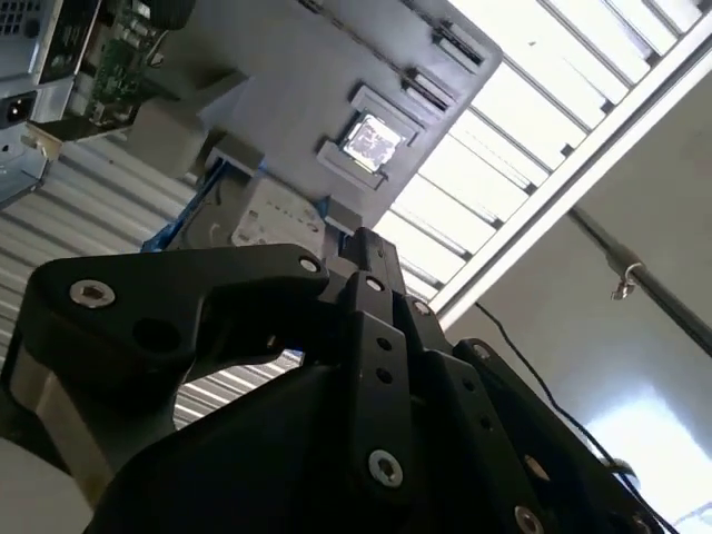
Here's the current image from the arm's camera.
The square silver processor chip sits 0.327 meters from the camera.
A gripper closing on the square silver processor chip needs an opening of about 0.036 meters.
